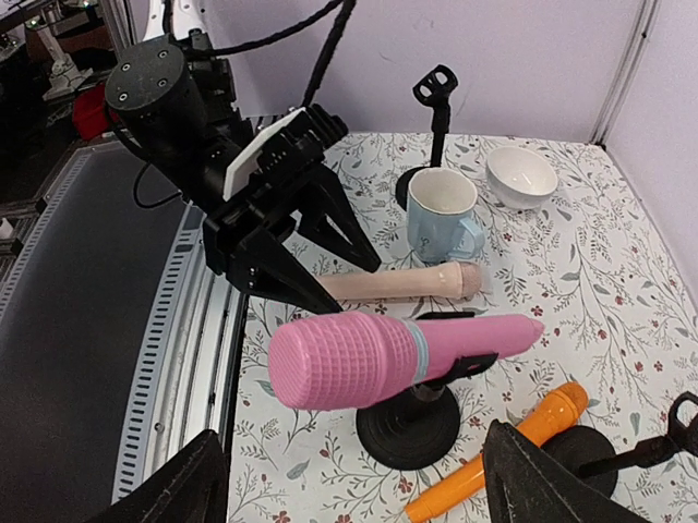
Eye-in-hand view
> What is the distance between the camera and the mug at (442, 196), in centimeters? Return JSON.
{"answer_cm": 45.9}
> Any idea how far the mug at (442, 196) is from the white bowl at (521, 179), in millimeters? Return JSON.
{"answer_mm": 197}
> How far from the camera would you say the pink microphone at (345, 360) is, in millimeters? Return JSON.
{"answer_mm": 141}
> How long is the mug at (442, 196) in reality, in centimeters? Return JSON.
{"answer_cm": 11.6}
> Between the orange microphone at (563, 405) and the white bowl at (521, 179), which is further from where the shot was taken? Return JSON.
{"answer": "white bowl"}
